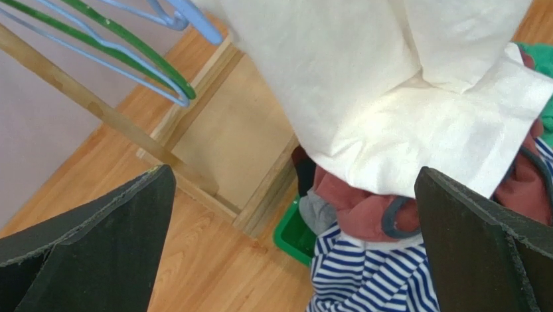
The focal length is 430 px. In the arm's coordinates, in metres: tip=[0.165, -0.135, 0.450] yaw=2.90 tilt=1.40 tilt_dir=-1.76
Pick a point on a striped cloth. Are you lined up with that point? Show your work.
Striped cloth: at (374, 299)
Spot straight below the gripper: (397, 303)
Gap right in the picture ≈ -0.022 m
Gap up in the picture ≈ 0.004 m
Picture right, in the arm's axes = (cos(yaw), sin(yaw)) = (cos(2.90), sin(2.90)) = (-0.971, 0.239)
Picture up, in the arm's axes = (-sin(yaw), cos(yaw)) = (-0.239, -0.971)
Move = gap right × picture right + gap up × picture up = -0.022 × (-0.971, 0.239) + 0.004 × (-0.239, -0.971) = (0.020, -0.009) m
New position = tip + move = (0.165, -0.135) + (0.020, -0.009) = (0.185, -0.144) m
Length of the move = √(0.020² + (-0.009)²) = 0.022 m
Lined up (within 0.02 m)? 0.022 ≥ 0.02, so no
